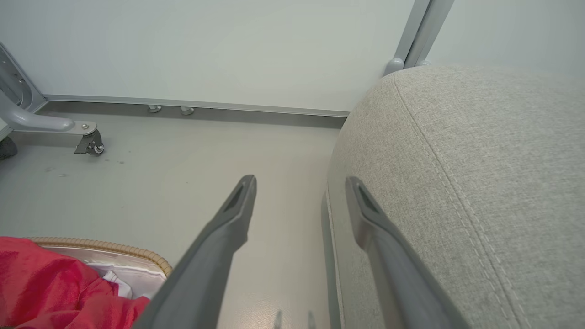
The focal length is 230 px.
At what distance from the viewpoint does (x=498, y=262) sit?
12.7cm

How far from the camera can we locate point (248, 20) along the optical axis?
0.464 metres

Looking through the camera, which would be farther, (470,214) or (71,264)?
(71,264)

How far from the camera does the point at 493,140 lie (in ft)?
0.566

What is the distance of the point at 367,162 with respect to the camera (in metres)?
0.246

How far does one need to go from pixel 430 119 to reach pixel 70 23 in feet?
2.368

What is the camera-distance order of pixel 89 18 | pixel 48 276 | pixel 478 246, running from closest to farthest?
pixel 478 246, pixel 48 276, pixel 89 18

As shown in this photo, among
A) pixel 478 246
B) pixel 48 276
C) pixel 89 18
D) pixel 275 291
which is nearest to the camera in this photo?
pixel 478 246

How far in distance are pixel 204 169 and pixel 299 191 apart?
0.246 metres

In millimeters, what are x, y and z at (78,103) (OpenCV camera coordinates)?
(-696, -196, 698)

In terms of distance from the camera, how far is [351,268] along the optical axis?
0.257 metres

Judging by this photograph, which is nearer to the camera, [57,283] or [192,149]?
[57,283]

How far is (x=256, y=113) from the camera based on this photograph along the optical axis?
72.2 centimetres

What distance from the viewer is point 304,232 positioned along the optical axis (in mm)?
472

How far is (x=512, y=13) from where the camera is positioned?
43.6 cm

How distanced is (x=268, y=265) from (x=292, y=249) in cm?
5.7

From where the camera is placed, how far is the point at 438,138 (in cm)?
19.2

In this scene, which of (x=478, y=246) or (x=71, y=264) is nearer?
(x=478, y=246)

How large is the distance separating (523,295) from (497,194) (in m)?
0.063

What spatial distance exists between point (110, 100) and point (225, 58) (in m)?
0.373

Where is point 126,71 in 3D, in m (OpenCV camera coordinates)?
(-0.419, -0.234, 0.550)

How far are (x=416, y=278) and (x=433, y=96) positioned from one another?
22.1cm

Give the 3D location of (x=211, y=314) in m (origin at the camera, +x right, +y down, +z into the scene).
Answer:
(-0.023, 0.043, 0.063)
